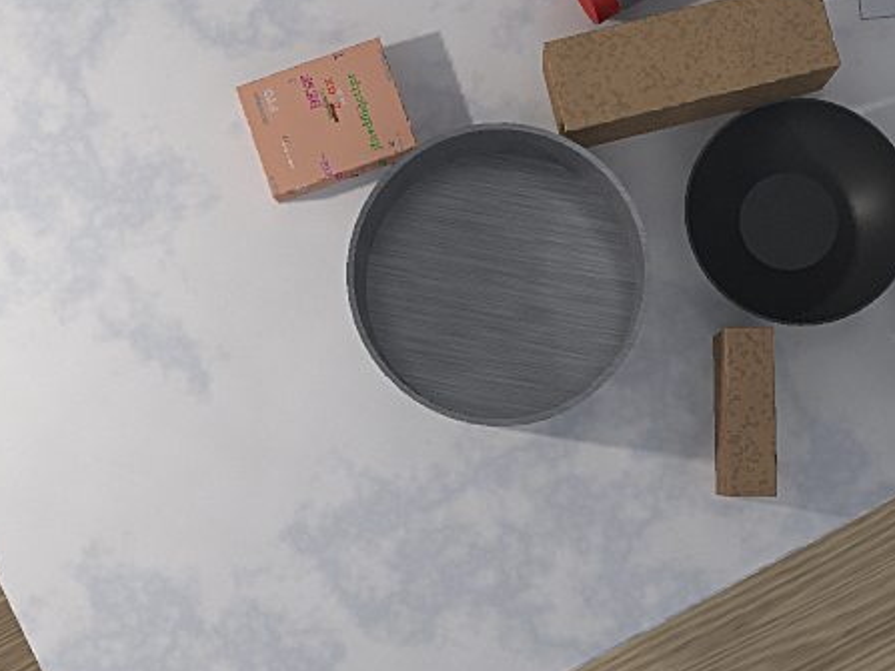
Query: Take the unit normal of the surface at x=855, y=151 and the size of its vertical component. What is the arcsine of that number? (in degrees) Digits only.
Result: 40
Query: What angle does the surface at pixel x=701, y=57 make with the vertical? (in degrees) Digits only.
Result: 90
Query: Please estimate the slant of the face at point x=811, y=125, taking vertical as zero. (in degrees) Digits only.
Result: 38
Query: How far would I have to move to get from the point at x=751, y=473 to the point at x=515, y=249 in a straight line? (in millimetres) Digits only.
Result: 197
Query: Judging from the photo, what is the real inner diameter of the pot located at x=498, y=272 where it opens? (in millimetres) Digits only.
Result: 165
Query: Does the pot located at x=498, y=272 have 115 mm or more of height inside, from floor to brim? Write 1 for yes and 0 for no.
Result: 0
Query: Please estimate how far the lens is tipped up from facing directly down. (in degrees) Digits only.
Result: 5
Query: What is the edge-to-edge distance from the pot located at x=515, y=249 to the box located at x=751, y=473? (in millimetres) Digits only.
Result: 46
